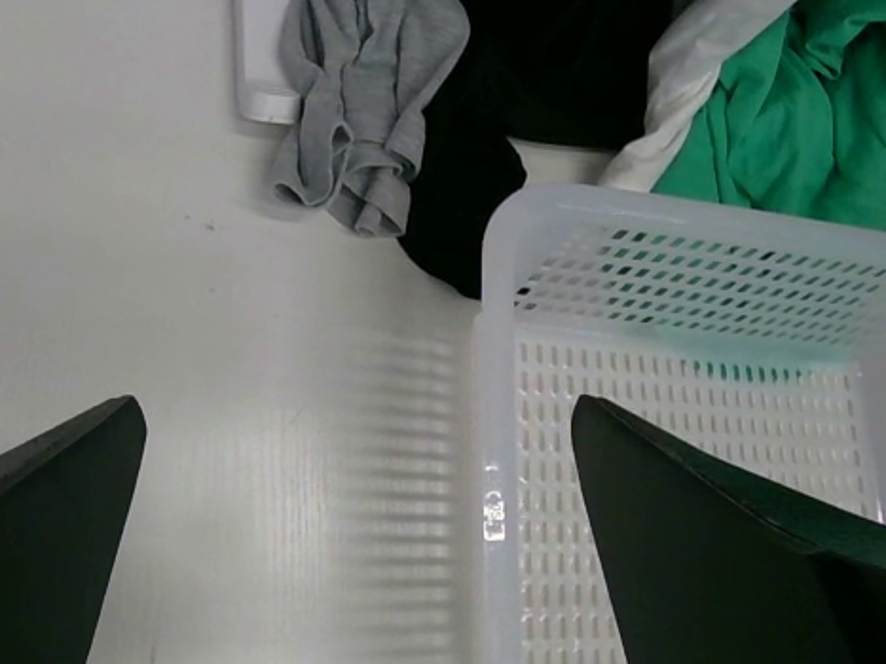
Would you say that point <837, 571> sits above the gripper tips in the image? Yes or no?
no

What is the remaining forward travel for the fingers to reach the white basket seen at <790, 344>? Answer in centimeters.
19.6 cm

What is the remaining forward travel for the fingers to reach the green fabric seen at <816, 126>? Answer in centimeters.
29.2 cm

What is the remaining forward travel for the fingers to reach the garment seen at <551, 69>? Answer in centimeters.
28.3 cm

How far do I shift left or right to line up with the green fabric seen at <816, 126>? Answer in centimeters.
27.3 cm right

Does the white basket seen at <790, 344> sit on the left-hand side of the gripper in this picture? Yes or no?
no

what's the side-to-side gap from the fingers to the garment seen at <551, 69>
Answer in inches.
4.1 in right

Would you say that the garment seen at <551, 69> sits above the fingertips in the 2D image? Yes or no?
yes

